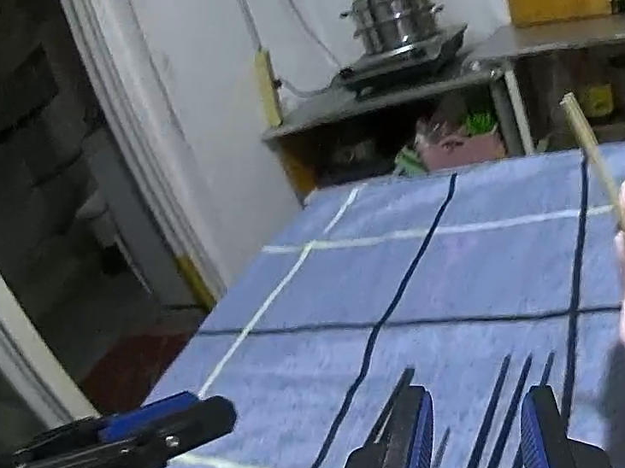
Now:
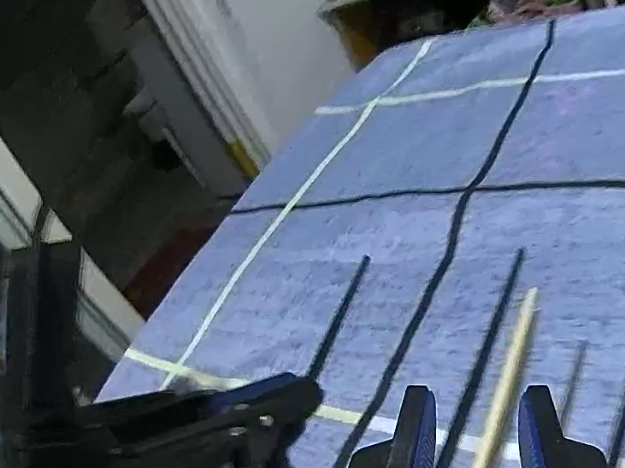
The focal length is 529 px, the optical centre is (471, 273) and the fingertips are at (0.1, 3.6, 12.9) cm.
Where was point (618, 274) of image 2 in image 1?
[475, 383]
